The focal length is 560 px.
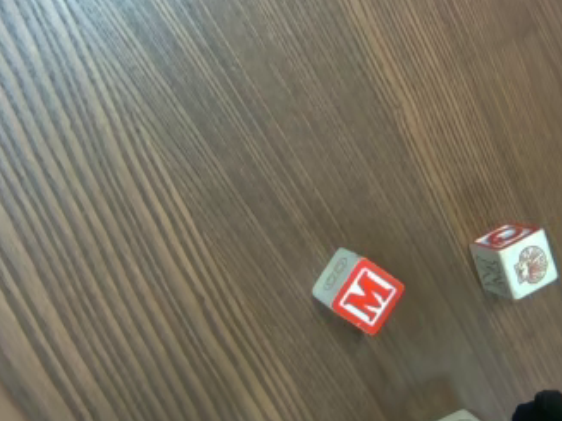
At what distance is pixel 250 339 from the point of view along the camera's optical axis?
29.8cm

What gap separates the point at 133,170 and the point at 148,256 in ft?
0.144

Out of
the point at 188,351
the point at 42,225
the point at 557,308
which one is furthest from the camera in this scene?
the point at 557,308

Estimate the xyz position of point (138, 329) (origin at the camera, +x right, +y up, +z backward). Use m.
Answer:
(-0.073, -0.061, -0.282)

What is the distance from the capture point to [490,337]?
1.102 feet

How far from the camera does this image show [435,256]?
0.321m

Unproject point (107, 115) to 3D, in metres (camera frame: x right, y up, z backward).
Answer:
(-0.084, 0.046, -0.269)

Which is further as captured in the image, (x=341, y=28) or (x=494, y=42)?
(x=494, y=42)

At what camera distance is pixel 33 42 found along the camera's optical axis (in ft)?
0.845

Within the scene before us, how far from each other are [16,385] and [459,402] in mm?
249

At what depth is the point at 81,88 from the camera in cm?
26.5

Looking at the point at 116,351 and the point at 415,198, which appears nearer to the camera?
the point at 116,351

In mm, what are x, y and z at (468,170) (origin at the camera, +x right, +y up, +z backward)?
(106, 22, -321)

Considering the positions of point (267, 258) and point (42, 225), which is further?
point (267, 258)

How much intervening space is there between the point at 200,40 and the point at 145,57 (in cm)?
2.8

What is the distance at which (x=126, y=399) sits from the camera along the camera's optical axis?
0.284m

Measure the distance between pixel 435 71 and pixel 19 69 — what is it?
213mm

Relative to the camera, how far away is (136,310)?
281 millimetres

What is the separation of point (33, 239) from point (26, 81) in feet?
0.246

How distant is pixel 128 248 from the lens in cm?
27.7

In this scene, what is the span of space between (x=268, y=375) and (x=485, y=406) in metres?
0.139

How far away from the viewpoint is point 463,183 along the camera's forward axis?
321 millimetres

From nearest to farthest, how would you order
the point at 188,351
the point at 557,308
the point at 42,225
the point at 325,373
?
the point at 42,225
the point at 188,351
the point at 325,373
the point at 557,308
